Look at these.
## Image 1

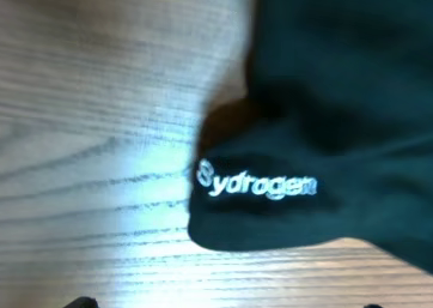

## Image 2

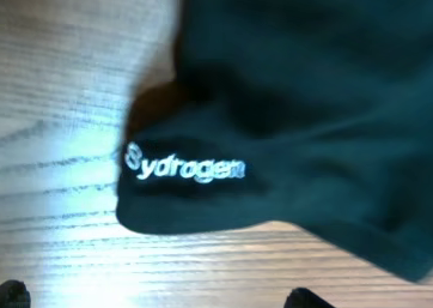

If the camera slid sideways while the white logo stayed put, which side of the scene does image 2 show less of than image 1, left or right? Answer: left
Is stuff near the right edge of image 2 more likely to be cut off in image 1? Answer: yes
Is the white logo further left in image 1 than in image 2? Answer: no
